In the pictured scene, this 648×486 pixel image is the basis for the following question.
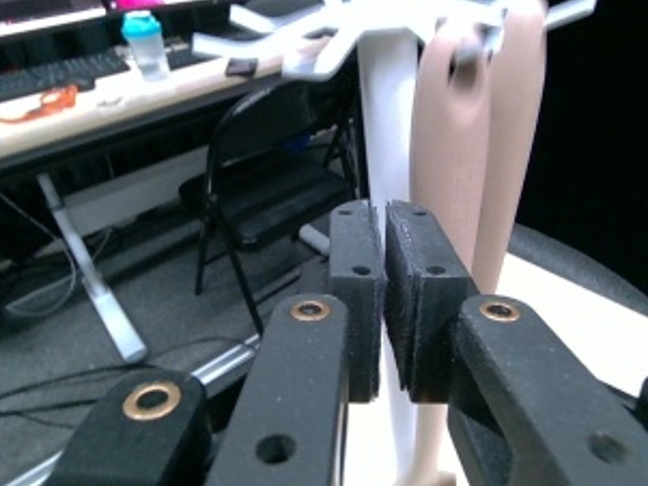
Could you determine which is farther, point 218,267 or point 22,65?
point 218,267

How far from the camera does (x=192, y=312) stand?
5.246ft

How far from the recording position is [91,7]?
4.603 feet

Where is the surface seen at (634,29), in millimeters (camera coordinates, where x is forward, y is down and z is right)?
(1101, -527, 763)

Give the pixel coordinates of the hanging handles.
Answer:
[455,123]

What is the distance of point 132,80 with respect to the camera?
1260 millimetres

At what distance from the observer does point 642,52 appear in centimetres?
111.2

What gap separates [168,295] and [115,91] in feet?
2.479

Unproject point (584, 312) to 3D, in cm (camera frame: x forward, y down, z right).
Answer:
(58.0, 8.9, 33.3)

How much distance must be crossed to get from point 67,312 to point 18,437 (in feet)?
1.578

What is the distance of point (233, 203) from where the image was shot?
1.304 m

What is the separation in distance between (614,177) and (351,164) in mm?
777

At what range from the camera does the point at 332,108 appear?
1306 mm

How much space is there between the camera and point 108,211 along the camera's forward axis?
1.613 metres

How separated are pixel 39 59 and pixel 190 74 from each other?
0.551 m

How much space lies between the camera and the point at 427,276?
80mm

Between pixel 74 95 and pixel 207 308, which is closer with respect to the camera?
pixel 74 95
